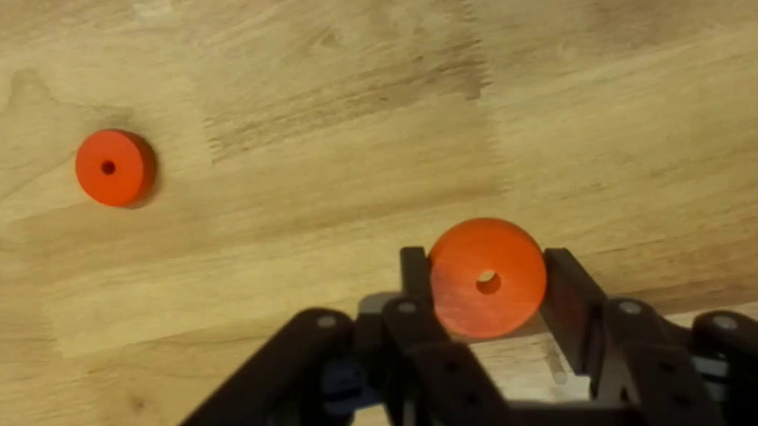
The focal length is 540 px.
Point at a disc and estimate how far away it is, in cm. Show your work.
Position in the image: (465, 278)
Opposite edges: (489, 218), (489, 338)
Size in pixels = 338 − 218 = 120 px
True size ≈ 3.5 cm
Distance = focal length × true size ÷ size in pixels = 540 × 3.5 ÷ 120 = 15.8 cm
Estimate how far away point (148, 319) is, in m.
0.27
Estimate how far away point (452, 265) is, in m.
0.16
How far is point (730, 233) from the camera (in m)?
0.23
